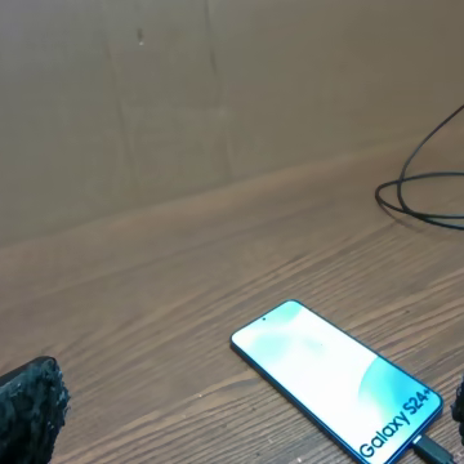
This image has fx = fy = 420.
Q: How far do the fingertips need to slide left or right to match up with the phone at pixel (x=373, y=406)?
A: right by 7.0 centimeters
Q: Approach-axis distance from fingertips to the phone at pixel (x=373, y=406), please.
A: around 12.9 centimeters
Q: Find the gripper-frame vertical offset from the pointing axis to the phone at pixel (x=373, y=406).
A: down by 15.5 centimeters
